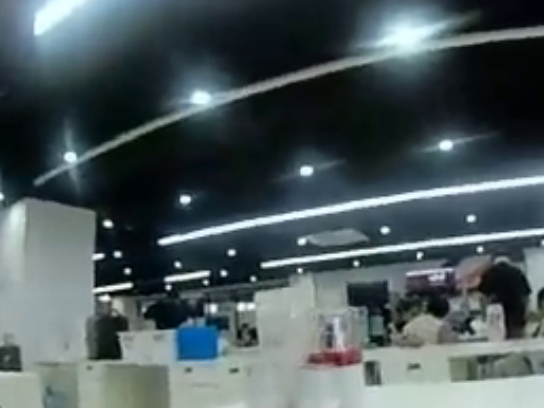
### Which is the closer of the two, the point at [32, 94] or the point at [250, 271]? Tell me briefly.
The point at [32, 94] is closer to the camera.

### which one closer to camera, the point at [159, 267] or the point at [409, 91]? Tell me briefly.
It's the point at [409, 91].

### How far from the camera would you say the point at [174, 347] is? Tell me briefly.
10.4 feet.

